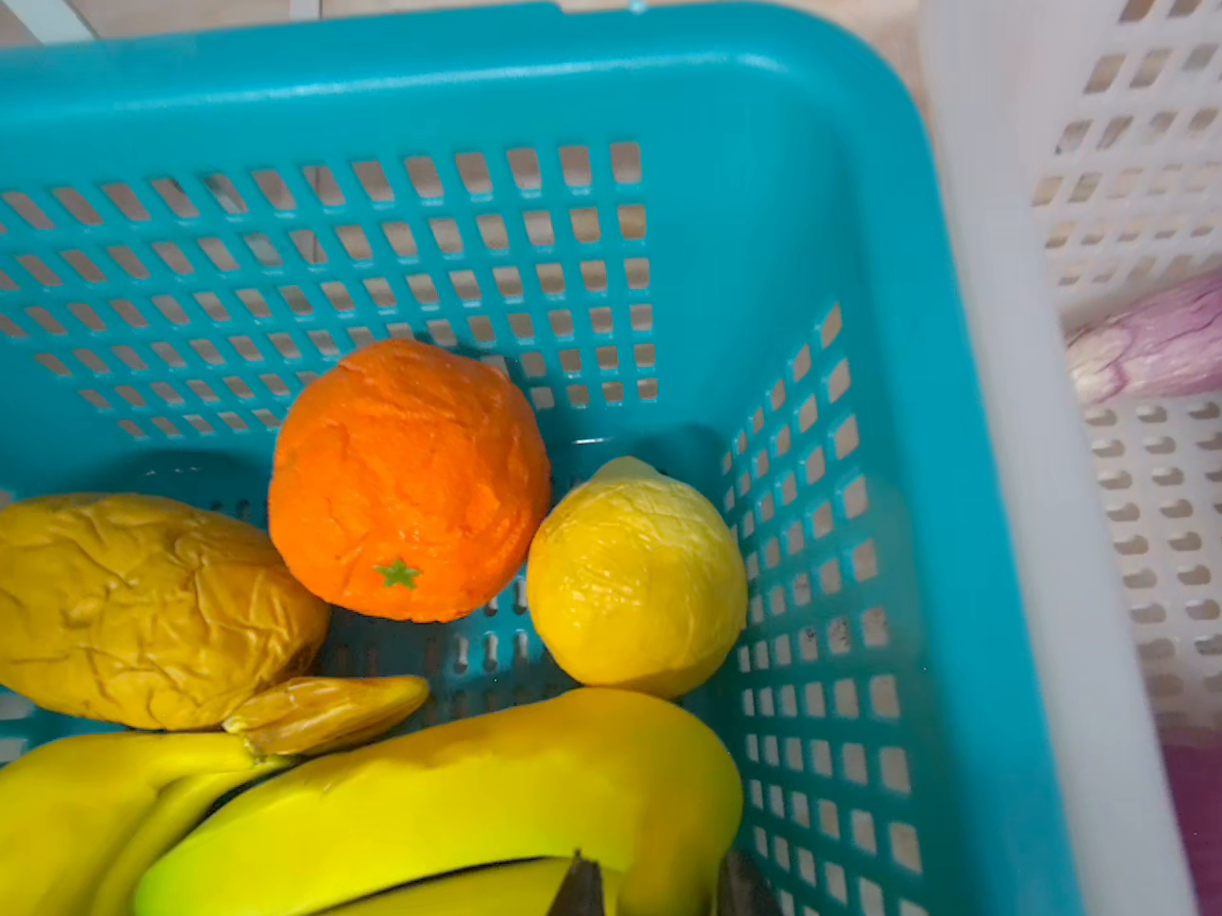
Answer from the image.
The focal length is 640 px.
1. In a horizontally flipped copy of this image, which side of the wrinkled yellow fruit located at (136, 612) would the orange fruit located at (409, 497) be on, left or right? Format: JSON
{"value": "left"}
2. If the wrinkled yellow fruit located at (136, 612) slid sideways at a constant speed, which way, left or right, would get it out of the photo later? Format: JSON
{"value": "right"}
